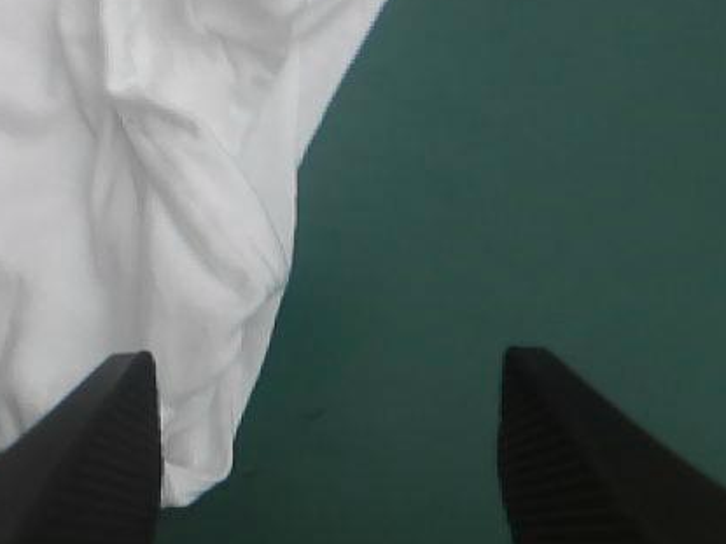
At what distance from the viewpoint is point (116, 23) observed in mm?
311

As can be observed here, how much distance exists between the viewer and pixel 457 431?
0.337 m

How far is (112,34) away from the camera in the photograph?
1.020 ft

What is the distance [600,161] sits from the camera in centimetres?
34.4

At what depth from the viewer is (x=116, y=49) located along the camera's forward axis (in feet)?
1.022

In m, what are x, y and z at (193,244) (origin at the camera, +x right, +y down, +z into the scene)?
(-0.061, -0.010, 0.309)

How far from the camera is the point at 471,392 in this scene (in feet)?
1.108

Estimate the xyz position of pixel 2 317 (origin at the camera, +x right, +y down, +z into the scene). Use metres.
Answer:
(-0.129, 0.016, 0.308)

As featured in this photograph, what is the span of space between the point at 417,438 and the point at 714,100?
0.178m

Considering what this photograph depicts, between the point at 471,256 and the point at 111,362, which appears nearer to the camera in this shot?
the point at 111,362

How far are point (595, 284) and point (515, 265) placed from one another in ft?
0.106

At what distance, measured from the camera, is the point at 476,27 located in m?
0.336

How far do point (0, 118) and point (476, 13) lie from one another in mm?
185

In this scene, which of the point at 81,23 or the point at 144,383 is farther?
the point at 81,23

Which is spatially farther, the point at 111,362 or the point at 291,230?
the point at 291,230

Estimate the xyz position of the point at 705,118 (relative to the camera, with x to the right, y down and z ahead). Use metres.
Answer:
(0.136, -0.062, 0.350)

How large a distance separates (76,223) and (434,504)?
0.555ft

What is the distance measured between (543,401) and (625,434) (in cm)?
1.0

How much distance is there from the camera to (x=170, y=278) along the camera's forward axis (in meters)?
0.311

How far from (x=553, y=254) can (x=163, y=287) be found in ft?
0.490

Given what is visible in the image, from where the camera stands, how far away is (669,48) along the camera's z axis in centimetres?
34.7
